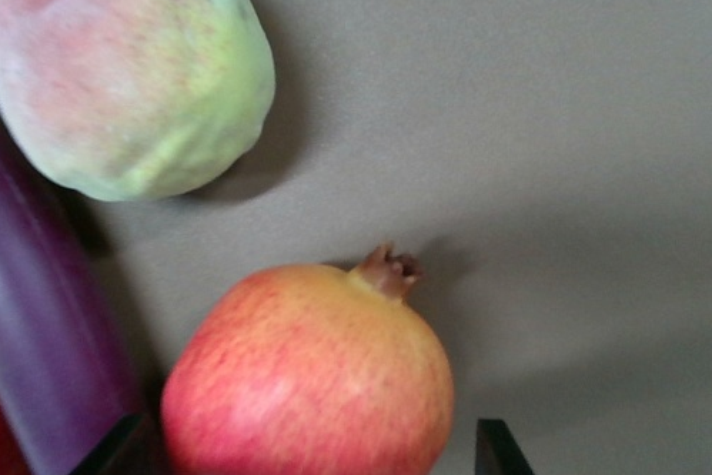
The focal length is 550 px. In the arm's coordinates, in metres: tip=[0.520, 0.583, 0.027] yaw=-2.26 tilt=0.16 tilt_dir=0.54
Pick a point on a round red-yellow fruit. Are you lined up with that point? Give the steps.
Round red-yellow fruit: pixel (308, 405)
Where the gripper would land: (318, 431)
Gap right in the image ≈ 0.006 m
Gap up in the image ≈ 0.021 m
Image right, in the arm's axes = (cos(yaw), sin(yaw)) = (cos(-2.26), sin(-2.26)) = (-0.636, -0.772)
Image up, in the arm's axes = (-sin(yaw), cos(yaw)) = (0.772, -0.636)
Move = gap right × image right + gap up × image up = 0.006 × (-0.636, -0.772) + 0.021 × (0.772, -0.636) = (0.012, -0.018) m
Goal = tip + move = (0.520, 0.583) + (0.012, -0.018) = (0.532, 0.565) m
Distance to move = √(0.012² + (-0.018)²) = 0.022 m
Lined up (within 0.02 m)? 0.022 ≥ 0.02, so no
